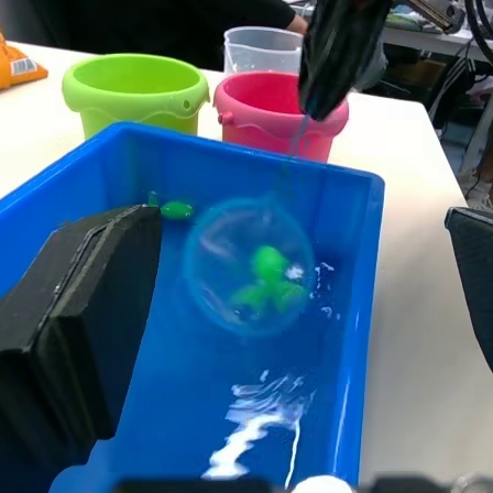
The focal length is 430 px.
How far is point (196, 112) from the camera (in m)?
0.35
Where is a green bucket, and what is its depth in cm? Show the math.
Location: (135, 100)
Opposite edges: (64, 97), (208, 92)
Size in the image = √((208 - 64)² + (97 - 92)²) = 144 px
Actual size ≈ 10.9 cm
Depth = focal length × actual size / size in the image = 430 × 10.9 / 144 = 32.5 cm
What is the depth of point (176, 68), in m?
0.39
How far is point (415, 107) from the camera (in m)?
0.67
